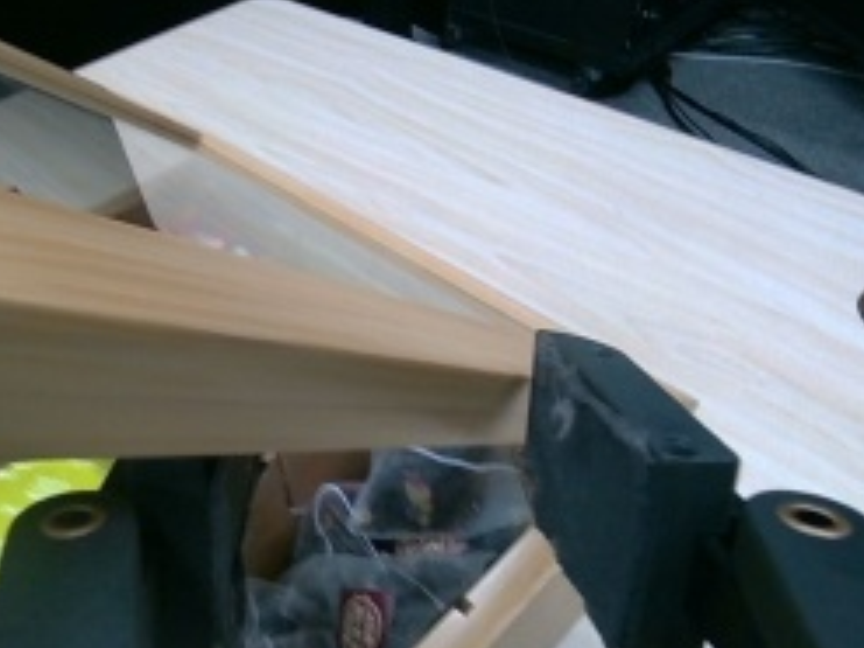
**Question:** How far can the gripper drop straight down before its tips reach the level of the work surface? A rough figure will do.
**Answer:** The drop is 169mm.

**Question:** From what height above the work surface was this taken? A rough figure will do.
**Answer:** It's 253mm up.

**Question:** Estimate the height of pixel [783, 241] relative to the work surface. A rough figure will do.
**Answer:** Its height is 0mm.

